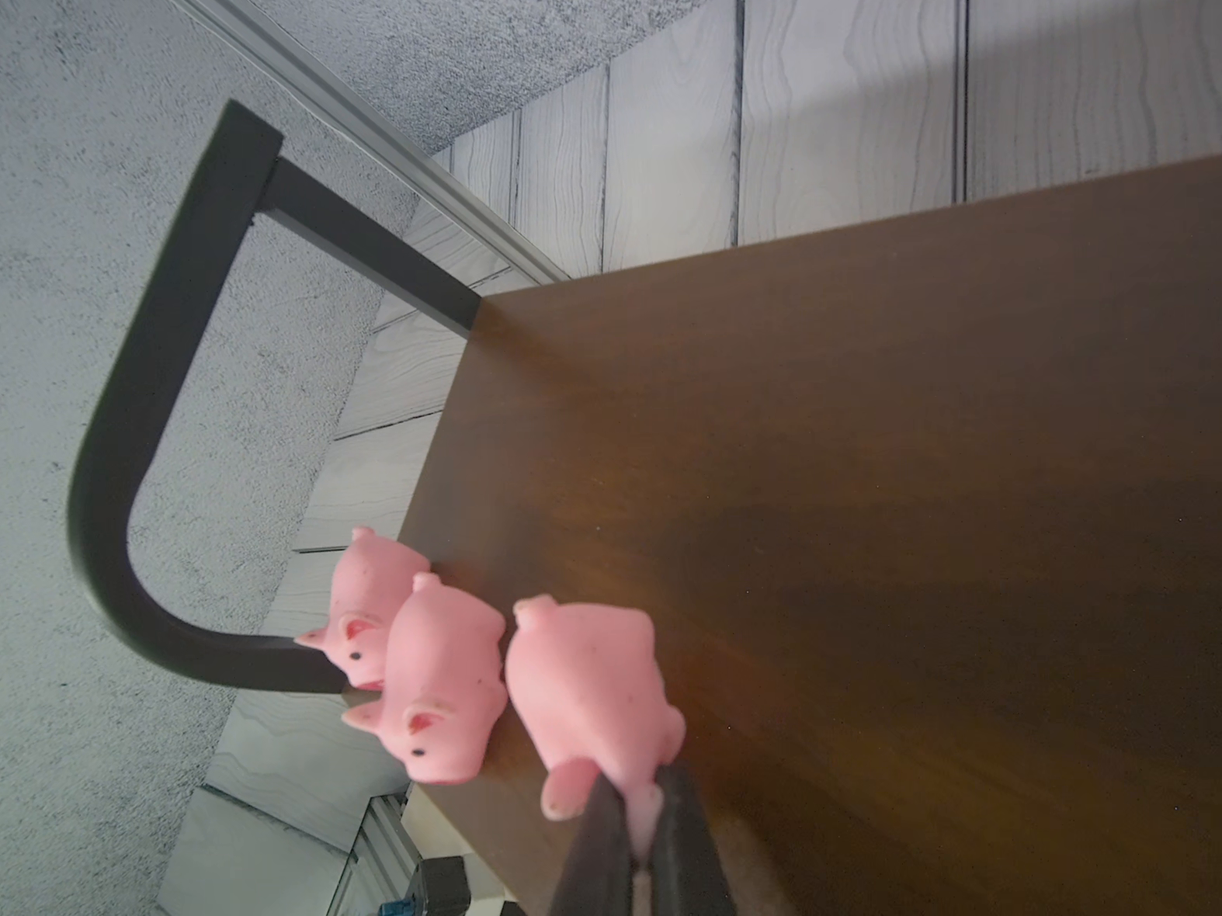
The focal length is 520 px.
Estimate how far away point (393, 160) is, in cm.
55.0
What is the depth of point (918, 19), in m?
0.299
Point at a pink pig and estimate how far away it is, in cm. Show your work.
Position in the image: (608, 671)
Endpoints: (534, 744), (669, 705)
Size in the image = sqrt((669 - 534)^2 + (744 - 705)^2) = 141 px
True size ≈ 2.5 cm
Distance = focal length * true size / size in the image = 520 * 2.5 / 141 = 9.2 cm
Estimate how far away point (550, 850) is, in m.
0.121
